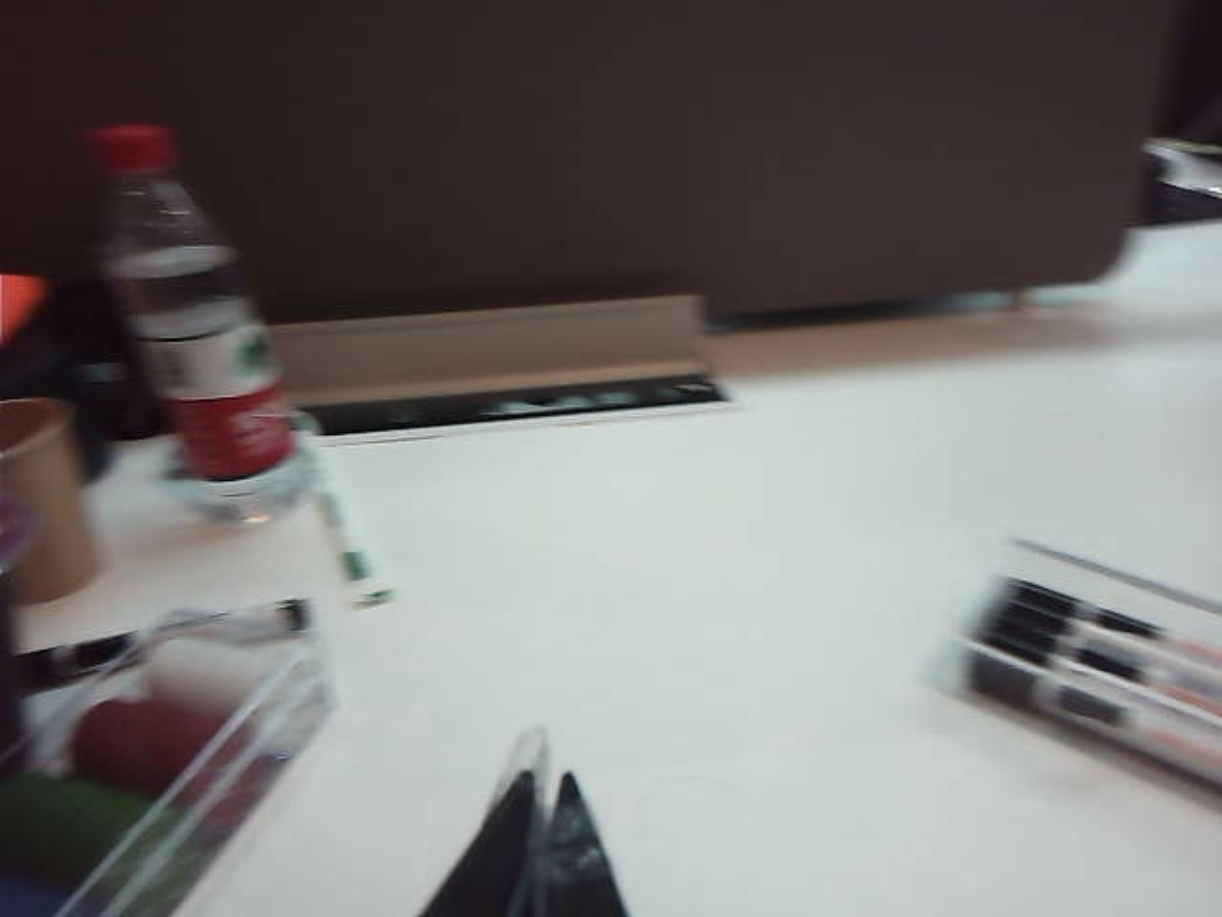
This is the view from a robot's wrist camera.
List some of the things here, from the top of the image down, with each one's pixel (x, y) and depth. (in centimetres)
1. plastic water bottle: [201, 337], 46.9 cm
2. brown paper cup: [41, 467], 44.0 cm
3. white green stick: [358, 566], 48.4 cm
4. black marker pen: [1081, 612], 41.1 cm
5. black marker pen: [1033, 637], 39.6 cm
6. clear plastic box: [1119, 656], 38.3 cm
7. black marker pen: [50, 667], 40.8 cm
8. black marker pen: [995, 671], 38.1 cm
9. white cylinder: [203, 677], 35.7 cm
10. red cylinder: [142, 747], 32.5 cm
11. green cylinder: [54, 831], 29.4 cm
12. clear plastic box: [176, 833], 30.7 cm

